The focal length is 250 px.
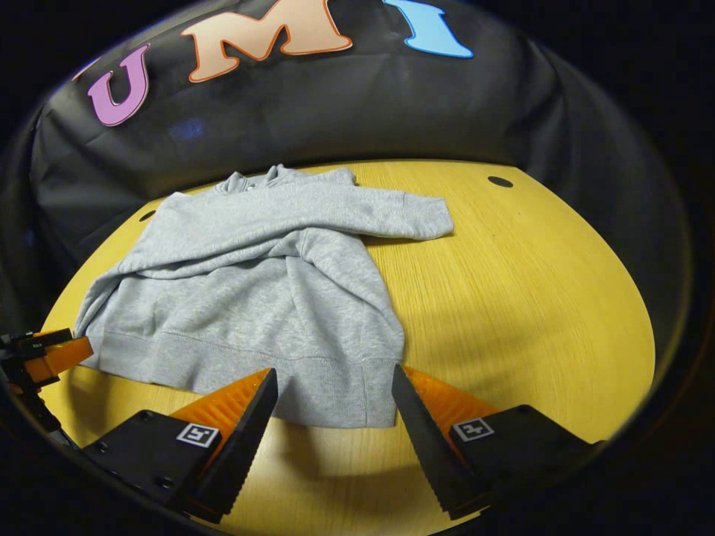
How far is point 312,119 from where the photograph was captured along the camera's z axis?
1.359ft

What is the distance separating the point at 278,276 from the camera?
0.743ft

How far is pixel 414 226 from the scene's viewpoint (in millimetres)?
268

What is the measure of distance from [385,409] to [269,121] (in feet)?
1.91

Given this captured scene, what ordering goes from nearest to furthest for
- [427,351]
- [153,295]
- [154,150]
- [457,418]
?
[457,418]
[427,351]
[153,295]
[154,150]

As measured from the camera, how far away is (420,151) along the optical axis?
482 millimetres

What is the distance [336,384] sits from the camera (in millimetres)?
142

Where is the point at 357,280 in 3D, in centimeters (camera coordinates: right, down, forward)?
(0.0, 1.2, 20.7)

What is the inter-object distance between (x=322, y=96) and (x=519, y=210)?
451 mm

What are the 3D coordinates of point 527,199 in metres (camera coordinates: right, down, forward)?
(0.329, -0.149, 0.353)

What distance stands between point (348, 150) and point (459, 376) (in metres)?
0.52

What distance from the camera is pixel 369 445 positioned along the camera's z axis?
11.2 centimetres

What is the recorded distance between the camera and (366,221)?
0.26 metres

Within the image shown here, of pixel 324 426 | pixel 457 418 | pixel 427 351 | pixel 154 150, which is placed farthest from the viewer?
pixel 154 150

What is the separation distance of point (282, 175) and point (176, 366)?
0.40m

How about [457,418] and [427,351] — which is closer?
[457,418]

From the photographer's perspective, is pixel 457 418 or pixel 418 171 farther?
pixel 418 171

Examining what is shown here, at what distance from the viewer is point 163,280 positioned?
224mm

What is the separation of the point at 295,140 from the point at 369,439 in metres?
0.57

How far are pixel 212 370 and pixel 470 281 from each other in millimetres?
245

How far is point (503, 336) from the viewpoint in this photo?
16.6 centimetres

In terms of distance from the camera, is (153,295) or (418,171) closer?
(153,295)

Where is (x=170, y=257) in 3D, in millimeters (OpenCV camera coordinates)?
(-219, -16, 219)
